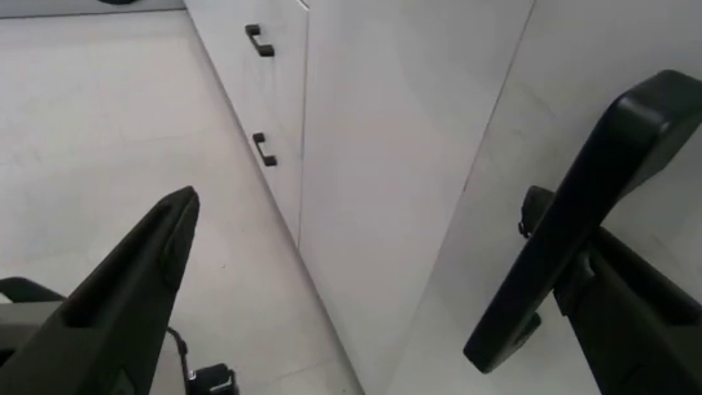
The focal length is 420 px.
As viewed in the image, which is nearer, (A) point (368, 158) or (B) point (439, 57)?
(B) point (439, 57)

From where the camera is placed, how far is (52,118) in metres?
1.180

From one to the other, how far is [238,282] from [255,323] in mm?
98

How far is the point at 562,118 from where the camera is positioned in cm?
21.8

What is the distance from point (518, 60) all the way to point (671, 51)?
86mm

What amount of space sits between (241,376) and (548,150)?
0.630 meters

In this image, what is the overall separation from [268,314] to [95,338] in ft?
2.422

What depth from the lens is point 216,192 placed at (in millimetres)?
993

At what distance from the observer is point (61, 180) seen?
992mm

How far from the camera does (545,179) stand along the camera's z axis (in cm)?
23.5

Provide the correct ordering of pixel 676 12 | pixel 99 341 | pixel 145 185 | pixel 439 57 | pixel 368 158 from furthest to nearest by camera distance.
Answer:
pixel 145 185, pixel 368 158, pixel 439 57, pixel 676 12, pixel 99 341

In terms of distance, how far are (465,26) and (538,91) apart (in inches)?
3.13

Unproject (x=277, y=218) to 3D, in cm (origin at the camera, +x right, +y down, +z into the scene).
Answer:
(-16.6, 4.7, 94.5)

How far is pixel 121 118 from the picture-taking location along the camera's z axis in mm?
1180

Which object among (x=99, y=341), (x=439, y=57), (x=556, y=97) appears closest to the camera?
(x=99, y=341)

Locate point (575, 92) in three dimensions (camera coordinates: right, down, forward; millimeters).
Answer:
(107, -50, 207)

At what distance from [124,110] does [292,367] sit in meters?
0.927

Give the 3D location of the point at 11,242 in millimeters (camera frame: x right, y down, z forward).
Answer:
(-725, 97, 861)

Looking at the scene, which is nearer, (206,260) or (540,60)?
(540,60)

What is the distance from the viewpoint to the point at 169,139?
3.672ft

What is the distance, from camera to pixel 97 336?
6.9 cm

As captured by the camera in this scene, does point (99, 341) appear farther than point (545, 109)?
No

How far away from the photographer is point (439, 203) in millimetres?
354
